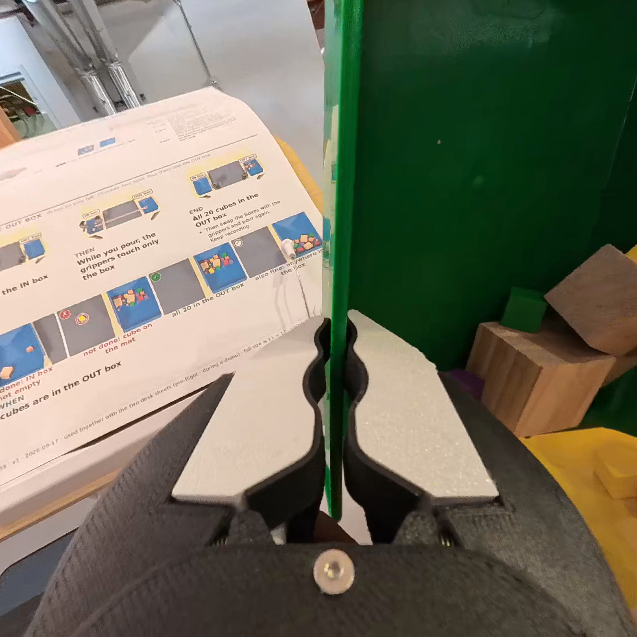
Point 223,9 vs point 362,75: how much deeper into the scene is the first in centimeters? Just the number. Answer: 363.5
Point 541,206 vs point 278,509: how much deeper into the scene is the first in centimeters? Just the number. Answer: 12.5
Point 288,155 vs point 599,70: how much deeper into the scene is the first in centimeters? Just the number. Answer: 13.0
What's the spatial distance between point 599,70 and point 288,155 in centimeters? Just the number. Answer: 21.6
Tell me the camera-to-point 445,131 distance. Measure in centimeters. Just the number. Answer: 17.0
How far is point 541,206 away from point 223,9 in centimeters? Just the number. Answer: 489.4
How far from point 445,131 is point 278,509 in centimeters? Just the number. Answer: 18.4
